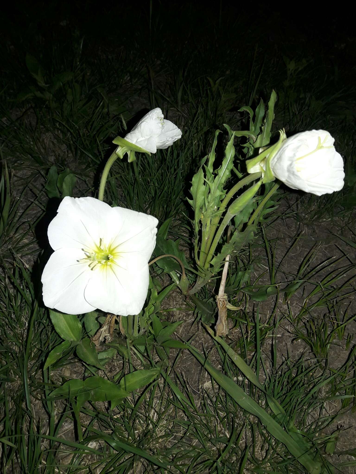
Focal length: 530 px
Depth-wise, the curved flower stem at (221, 210) exceeds the green sepal at (267, 158) by 7.1 cm.
Depth-wise, the point at (294, 362) exceeds the green leaf at (222, 176) by 8.0 cm.
Of the point at (76, 301) and the point at (67, 185), the camera is closer to the point at (76, 301).
The narrow green leaf at (103, 389) sits 42.8 cm from the camera.
The z-distance from the camera to the point at (139, 251) is 36.7 cm.
Going straight from the green leaf at (222, 176) to the narrow green leaf at (103, 389) covers 19.4 cm.
The vector from the green sepal at (267, 158) to the curved flower stem at (221, 210) has a length of 8.0 cm.
